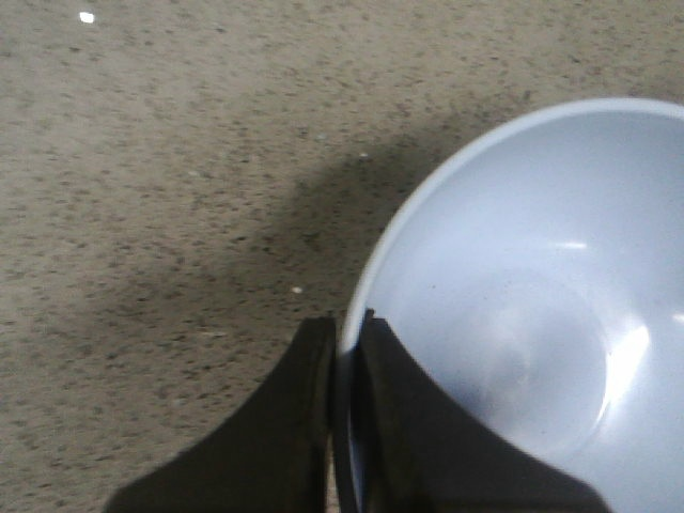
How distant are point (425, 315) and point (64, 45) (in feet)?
0.64

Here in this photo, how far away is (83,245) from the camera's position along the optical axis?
0.22 meters

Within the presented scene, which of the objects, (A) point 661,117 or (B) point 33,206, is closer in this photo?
(A) point 661,117

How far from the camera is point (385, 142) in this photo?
0.25 meters

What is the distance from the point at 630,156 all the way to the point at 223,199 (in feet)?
0.51

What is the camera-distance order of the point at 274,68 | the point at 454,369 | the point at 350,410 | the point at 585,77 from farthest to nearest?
the point at 585,77, the point at 274,68, the point at 454,369, the point at 350,410

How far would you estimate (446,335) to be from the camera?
16.0 cm

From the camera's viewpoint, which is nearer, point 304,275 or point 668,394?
point 668,394

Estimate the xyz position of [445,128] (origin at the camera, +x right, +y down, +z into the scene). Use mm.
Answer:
(49, -50, 253)

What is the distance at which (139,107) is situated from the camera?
0.756 ft

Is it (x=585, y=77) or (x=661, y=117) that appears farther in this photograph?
(x=585, y=77)

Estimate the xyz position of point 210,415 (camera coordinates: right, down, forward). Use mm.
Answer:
(-54, 74, 214)

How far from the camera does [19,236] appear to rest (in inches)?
8.41

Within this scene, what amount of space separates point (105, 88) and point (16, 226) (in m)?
0.07

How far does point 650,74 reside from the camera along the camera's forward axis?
0.909ft

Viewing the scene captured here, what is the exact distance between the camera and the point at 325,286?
23.1 centimetres

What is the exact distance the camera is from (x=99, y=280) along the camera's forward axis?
216 millimetres

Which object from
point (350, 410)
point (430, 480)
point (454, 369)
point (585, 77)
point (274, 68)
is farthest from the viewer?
point (585, 77)

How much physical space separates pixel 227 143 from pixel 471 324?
13.5 cm

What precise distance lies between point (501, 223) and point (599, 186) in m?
0.03

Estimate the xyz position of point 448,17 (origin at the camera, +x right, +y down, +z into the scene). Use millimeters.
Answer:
(53, -107, 263)

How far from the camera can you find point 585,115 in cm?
12.4

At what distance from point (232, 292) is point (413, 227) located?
0.11 m
